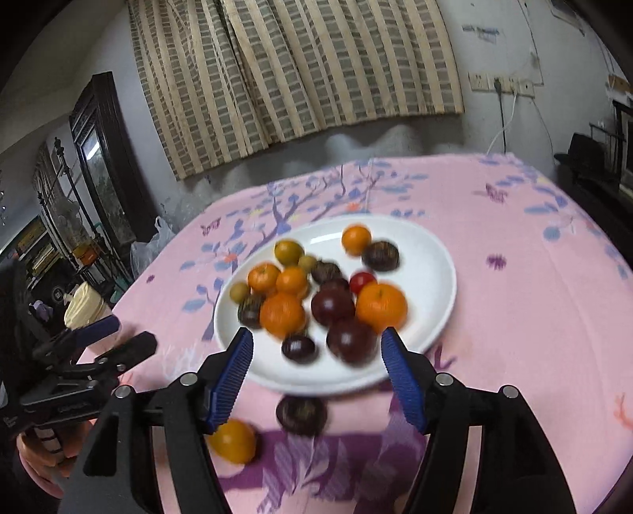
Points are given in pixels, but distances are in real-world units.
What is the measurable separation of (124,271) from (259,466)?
2.182m

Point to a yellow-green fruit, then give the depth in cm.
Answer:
(239,291), 27.0 cm

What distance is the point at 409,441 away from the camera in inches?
5.14

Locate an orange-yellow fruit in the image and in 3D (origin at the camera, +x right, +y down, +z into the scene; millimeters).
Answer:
[234,441], at (-62, 126, 138)

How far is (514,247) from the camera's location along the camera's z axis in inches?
8.99

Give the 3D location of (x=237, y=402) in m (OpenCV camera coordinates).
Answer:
(-0.074, 0.123, 0.193)

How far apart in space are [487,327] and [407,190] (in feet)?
1.048

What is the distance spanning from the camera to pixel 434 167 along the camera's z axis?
47.1 cm

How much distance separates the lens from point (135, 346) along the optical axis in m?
0.125

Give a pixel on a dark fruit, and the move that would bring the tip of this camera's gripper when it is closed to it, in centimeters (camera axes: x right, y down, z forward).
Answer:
[301, 413], offset (-1.3, 6.7, 2.4)

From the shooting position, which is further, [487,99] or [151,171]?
[151,171]

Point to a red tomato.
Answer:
[362,280]

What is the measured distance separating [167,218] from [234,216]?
2.986 ft

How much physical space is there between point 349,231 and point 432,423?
0.838 ft

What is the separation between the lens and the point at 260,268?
28.5 cm

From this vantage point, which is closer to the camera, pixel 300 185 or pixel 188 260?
pixel 188 260

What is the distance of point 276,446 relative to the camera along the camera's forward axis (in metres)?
0.153

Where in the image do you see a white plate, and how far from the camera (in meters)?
[427, 253], 0.250 meters

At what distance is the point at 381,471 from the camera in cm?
11.9

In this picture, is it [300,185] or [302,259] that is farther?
[300,185]

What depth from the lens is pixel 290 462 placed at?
0.463 ft

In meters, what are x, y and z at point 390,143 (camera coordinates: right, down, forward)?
(0.303, -0.530, 0.894)
